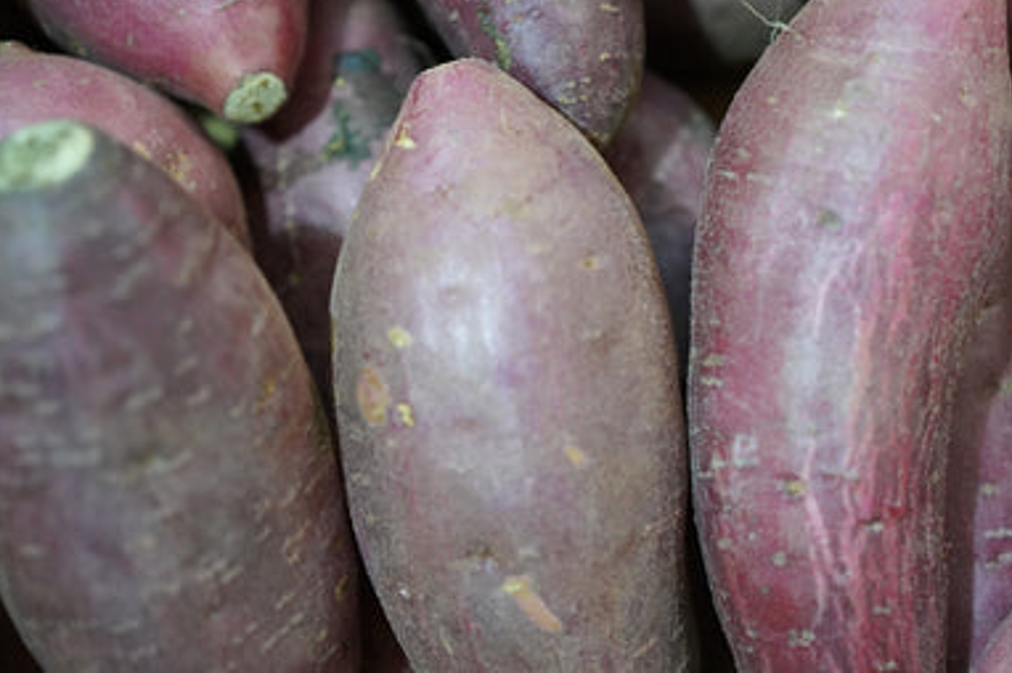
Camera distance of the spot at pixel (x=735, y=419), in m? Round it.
About 0.36 metres.
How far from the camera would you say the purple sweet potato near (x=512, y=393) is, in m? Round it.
About 0.35 metres.
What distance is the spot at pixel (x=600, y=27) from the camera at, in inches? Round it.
About 16 inches.
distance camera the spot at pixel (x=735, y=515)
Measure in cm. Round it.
About 36 centimetres.
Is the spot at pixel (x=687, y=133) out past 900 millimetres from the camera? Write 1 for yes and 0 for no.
0
